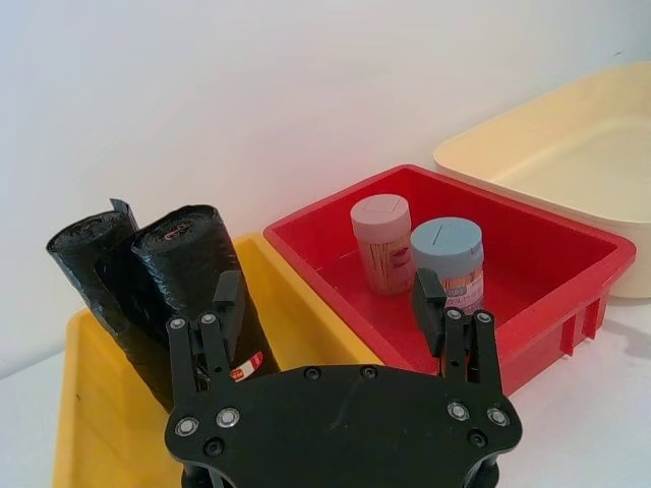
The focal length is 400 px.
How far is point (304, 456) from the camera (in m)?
0.09
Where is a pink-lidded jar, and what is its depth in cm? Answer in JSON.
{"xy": [381, 245], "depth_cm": 33.9}
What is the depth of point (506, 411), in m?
0.10
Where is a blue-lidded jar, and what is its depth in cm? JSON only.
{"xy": [448, 259], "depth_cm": 27.2}
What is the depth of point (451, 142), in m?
0.45
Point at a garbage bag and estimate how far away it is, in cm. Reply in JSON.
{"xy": [189, 259], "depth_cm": 19.5}
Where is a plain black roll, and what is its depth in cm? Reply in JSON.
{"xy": [87, 255], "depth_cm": 22.5}
